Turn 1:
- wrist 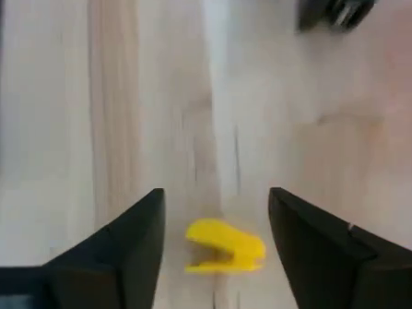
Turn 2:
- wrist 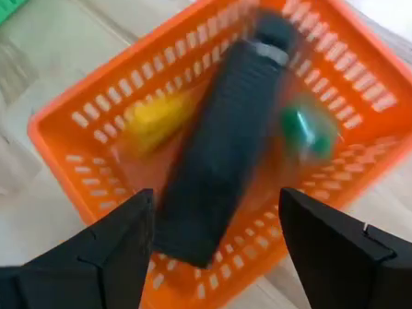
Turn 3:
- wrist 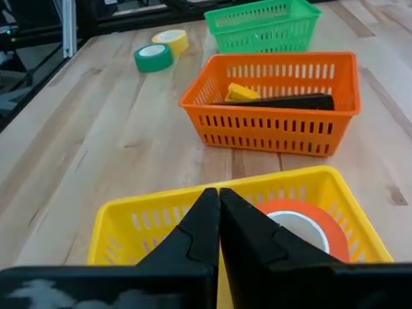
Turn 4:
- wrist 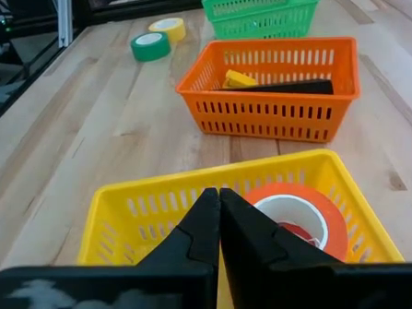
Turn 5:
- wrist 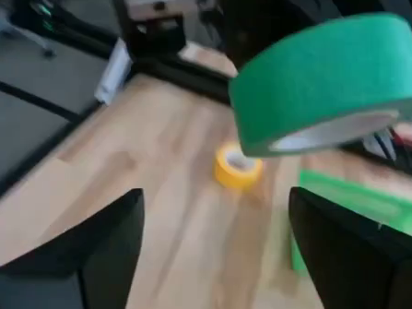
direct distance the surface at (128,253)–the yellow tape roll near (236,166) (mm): 305
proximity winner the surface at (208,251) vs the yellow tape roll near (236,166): surface at (208,251)
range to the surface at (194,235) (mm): 324
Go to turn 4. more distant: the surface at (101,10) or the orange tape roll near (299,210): surface at (101,10)
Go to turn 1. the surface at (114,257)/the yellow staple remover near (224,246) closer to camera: surface at (114,257)
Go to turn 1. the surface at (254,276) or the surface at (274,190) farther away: surface at (254,276)
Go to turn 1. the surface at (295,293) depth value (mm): 90
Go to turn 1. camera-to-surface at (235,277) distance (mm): 153
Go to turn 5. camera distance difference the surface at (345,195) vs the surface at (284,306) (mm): 78
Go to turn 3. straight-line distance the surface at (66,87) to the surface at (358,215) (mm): 470
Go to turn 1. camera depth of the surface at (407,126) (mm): 157
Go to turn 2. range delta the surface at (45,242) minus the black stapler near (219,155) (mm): 23
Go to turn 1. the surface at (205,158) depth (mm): 165
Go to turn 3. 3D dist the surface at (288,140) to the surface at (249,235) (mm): 209
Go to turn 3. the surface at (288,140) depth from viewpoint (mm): 270
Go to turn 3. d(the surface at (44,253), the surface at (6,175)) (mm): 139
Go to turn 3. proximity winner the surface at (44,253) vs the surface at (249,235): surface at (249,235)
